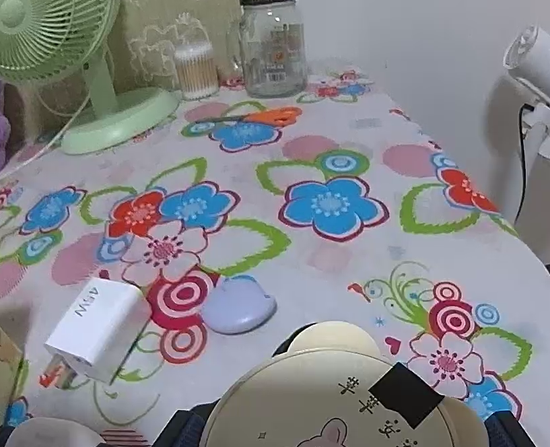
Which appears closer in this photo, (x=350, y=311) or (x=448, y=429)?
(x=448, y=429)

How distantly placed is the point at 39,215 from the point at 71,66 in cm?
17.3

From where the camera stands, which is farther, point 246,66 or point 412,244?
point 246,66

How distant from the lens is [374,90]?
0.515 meters

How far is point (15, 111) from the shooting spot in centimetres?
59.4

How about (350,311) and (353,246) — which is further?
(353,246)

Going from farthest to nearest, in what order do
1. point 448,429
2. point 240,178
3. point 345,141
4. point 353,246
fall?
1. point 345,141
2. point 240,178
3. point 353,246
4. point 448,429

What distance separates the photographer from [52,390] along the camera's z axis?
215 millimetres

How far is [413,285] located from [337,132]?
0.728 feet

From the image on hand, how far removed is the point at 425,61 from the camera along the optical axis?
2.155 feet

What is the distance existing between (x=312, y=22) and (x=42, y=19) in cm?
40.3

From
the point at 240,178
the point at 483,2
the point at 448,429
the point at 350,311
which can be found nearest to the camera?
the point at 448,429

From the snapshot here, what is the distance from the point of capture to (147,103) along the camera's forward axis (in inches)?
20.96

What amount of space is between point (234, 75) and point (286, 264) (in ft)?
1.497

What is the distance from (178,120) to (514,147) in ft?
2.217

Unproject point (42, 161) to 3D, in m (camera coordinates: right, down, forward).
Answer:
(-0.327, -0.101, 0.515)

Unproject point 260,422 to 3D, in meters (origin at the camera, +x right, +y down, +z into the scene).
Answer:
(-0.005, 0.055, 0.106)

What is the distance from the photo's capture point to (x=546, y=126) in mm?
569

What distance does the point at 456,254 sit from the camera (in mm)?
255

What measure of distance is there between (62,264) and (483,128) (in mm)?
758

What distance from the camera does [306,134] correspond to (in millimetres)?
421

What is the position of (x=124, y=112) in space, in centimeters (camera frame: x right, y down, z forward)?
(-20.4, -15.4, 52.2)

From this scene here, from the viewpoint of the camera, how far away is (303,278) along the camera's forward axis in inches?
10.11
